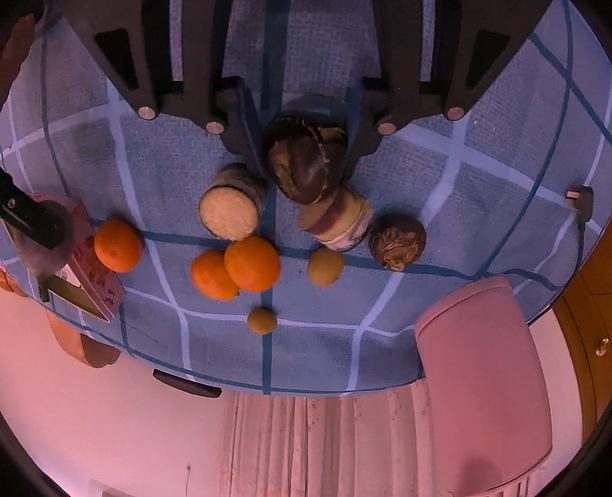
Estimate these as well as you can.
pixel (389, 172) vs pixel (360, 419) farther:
Pixel (360, 419).
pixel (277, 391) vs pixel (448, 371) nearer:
Pixel (448, 371).
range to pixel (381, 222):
139 millimeters.
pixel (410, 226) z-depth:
132 millimeters.
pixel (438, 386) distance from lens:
170 millimeters.
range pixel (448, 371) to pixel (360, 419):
959 millimeters.
